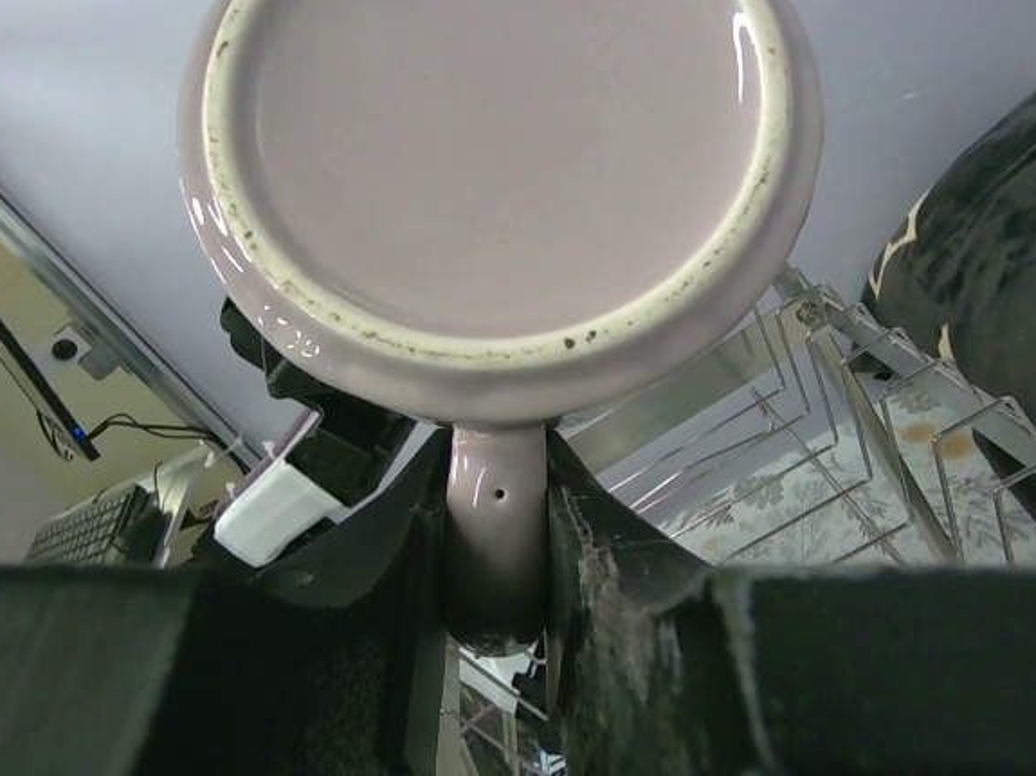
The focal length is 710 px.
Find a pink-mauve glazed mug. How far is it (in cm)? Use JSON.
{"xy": [501, 150], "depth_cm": 10.7}
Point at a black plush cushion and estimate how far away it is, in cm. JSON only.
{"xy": [973, 272], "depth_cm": 55.0}
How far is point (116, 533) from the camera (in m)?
0.780
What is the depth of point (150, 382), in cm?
79.0
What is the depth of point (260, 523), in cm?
49.1
